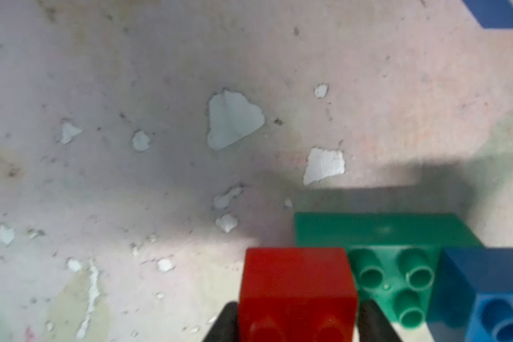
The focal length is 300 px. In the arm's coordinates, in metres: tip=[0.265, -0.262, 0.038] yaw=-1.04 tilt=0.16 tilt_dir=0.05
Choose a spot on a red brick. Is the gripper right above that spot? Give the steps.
Red brick: pixel (297, 292)
Spot straight below the gripper: (299, 304)
Error right in the image ≈ -0.001 m
Error up in the image ≈ 0.016 m
Image right, in the arm's axes = (cos(yaw), sin(yaw)) = (cos(-1.04), sin(-1.04)) = (0.506, -0.862)
Image up, in the arm's axes = (-sin(yaw), cos(yaw)) = (0.862, 0.506)
Move = error right · image right + error up · image up = -0.001 · (0.506, -0.862) + 0.016 · (0.862, 0.506) = (0.013, 0.009) m
Target = tip + move = (0.265, -0.262) + (0.013, 0.009) = (0.278, -0.253) m
Length of the move = √(0.013² + 0.009²) = 0.016 m
Lined up (within 0.02 m)? 0.016 < 0.02, so yes
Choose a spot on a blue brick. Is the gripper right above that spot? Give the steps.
Blue brick: pixel (504, 311)
Spot straight below the gripper: (299, 304)
Error right in the image ≈ 0.054 m
Error up in the image ≈ 0.010 m, after correcting for the viewing angle (in raw pixels, the point is below the landing spot)
Image right, in the arm's axes = (cos(yaw), sin(yaw)) = (cos(-1.04), sin(-1.04)) = (0.506, -0.862)
Image up, in the arm's axes = (-sin(yaw), cos(yaw)) = (0.862, 0.506)
Move = error right · image right + error up · image up = 0.054 · (0.506, -0.862) + 0.010 · (0.862, 0.506) = (0.036, -0.041) m
Target = tip + move = (0.265, -0.262) + (0.036, -0.041) = (0.301, -0.303) m
Length of the move = √(0.036² + (-0.041)²) = 0.055 m
Lined up (within 0.02 m)? 0.055 ≥ 0.02, so no
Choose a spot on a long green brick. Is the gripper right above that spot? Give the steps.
Long green brick: pixel (386, 255)
Spot straight below the gripper: (299, 304)
Error right in the image ≈ 0.029 m
Error up in the image ≈ 0.012 m
Image right, in the arm's axes = (cos(yaw), sin(yaw)) = (cos(-1.04), sin(-1.04)) = (0.506, -0.862)
Image up, in the arm's axes = (-sin(yaw), cos(yaw)) = (0.862, 0.506)
Move = error right · image right + error up · image up = 0.029 · (0.506, -0.862) + 0.012 · (0.862, 0.506) = (0.025, -0.019) m
Target = tip + move = (0.265, -0.262) + (0.025, -0.019) = (0.290, -0.281) m
Length of the move = √(0.025² + (-0.019)²) = 0.031 m
Lined up (within 0.02 m)? 0.031 ≥ 0.02, so no
